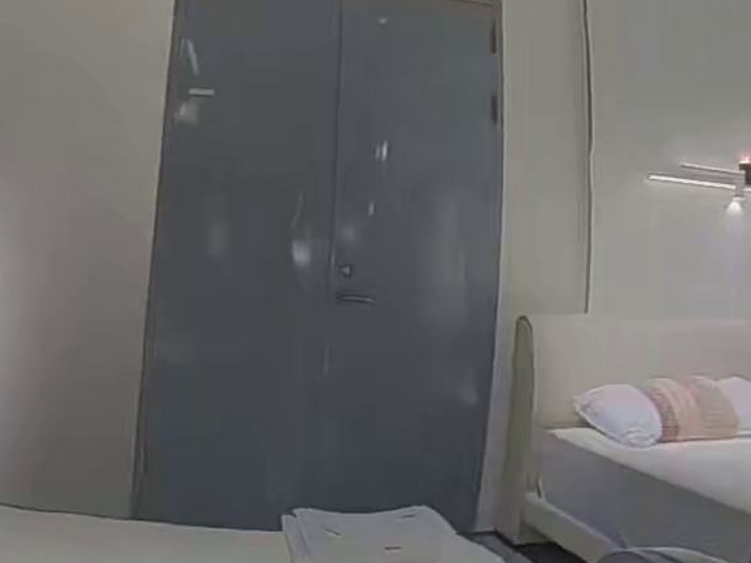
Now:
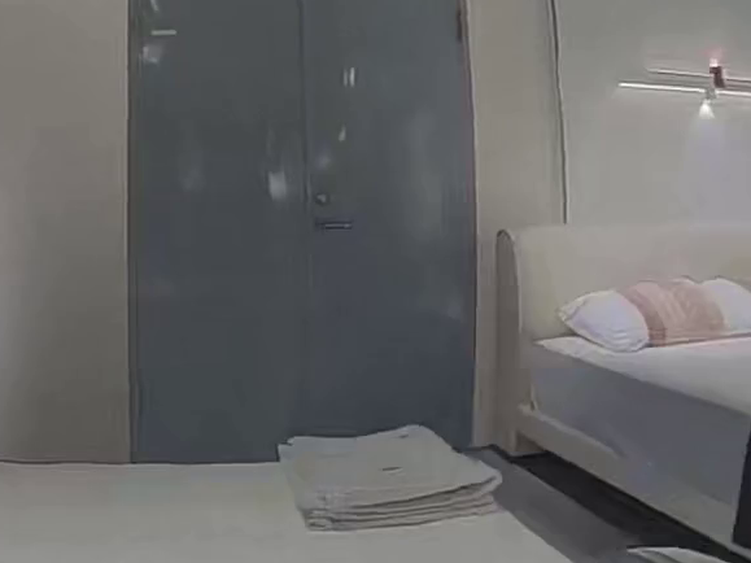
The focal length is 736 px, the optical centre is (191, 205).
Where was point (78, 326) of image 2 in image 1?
[90, 376]
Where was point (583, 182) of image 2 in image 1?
[606, 272]
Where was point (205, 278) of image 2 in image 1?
[222, 340]
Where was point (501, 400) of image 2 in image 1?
[508, 487]
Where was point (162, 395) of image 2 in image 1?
[169, 456]
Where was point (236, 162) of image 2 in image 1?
[263, 228]
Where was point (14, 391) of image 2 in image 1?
[20, 434]
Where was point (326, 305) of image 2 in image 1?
[340, 377]
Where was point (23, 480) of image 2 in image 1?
[24, 525]
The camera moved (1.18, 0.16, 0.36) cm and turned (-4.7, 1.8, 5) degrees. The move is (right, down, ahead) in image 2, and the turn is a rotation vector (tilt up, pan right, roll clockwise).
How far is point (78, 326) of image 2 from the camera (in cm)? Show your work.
Match in image 1: (90, 376)
Lens distortion: small
Without the rotation = (90, 376) rotated by (4.7, -1.8, -5) degrees = (81, 323)
Parallax in x = 81 - 78 = 3 px, too small to triangulate
Estimated depth ≈ 286.9 cm
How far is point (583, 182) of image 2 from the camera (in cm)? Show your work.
Match in image 1: (606, 272)
Lens distortion: too large to triangulate
Estimated depth ≈ 296.1 cm
